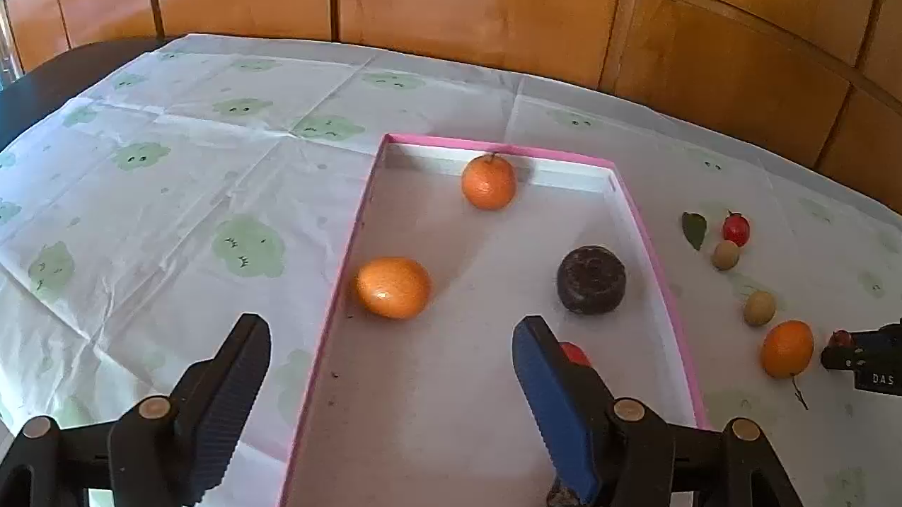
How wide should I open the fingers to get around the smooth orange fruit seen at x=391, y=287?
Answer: 3.9 cm.
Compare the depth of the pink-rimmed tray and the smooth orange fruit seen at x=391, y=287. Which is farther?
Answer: The smooth orange fruit.
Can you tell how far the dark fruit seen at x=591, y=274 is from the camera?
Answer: 23.3 cm.
